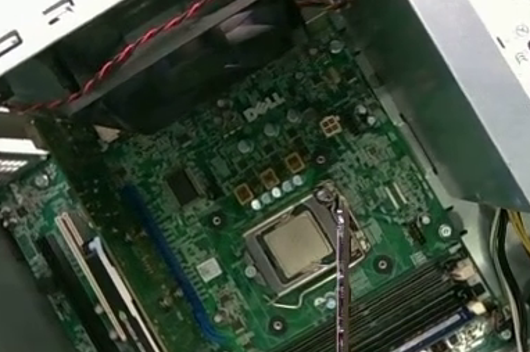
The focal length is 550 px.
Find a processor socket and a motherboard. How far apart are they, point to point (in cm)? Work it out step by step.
Processor socket: at (292, 250), depth: about 33.4 cm
Motherboard: at (178, 245), depth: about 34.4 cm
Gap in the image plane: about 7.1 cm
Depth gap = 34.4 - 33.4 = 1.0 cm
Distance = sqrt(gap in the image plane^2 + depth gap^2) = sqrt(7.1^2 + 1.0^2) = 7.2 cm
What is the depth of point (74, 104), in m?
0.204
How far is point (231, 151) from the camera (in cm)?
34.3
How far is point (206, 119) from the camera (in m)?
0.344
